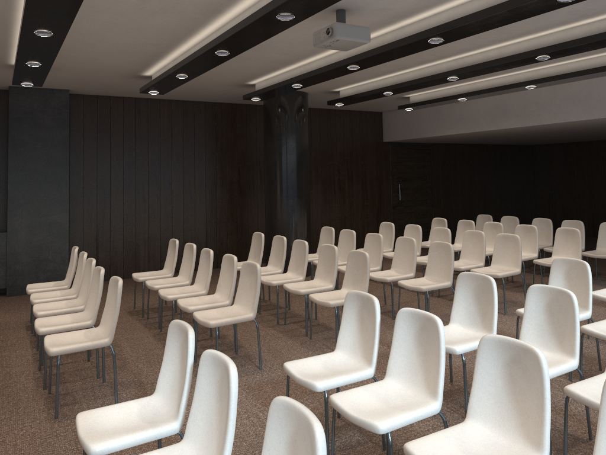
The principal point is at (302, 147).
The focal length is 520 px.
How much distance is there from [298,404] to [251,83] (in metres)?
6.60

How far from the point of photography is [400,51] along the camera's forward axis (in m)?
5.24

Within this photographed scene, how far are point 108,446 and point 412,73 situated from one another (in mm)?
6051

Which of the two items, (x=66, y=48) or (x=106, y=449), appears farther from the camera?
(x=66, y=48)

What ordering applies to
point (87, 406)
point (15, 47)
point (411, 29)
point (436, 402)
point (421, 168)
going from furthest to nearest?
1. point (421, 168)
2. point (15, 47)
3. point (411, 29)
4. point (87, 406)
5. point (436, 402)

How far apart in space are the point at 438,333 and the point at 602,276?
6.85 m

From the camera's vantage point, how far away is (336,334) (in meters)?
4.95

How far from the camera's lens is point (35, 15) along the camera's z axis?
3874 millimetres

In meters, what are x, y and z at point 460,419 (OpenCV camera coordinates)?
(1.08, 1.86, 3.56)

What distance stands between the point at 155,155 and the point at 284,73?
11.0 feet

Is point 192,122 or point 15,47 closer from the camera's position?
point 15,47

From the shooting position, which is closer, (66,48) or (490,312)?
(490,312)

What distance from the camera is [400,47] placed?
5.07 metres

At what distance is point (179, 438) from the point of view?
3.37 m

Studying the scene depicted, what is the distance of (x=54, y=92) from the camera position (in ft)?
26.8

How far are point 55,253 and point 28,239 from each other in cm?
45

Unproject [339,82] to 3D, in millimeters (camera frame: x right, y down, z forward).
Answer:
(579, -1020, 8119)

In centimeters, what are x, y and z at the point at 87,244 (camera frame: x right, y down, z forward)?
(-359, 162, 865)

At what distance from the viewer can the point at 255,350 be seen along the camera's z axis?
507 centimetres

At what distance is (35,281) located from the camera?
7887 mm

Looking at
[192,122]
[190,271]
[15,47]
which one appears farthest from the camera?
[192,122]

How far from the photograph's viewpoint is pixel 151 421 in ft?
8.64

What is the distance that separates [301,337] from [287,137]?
396 cm
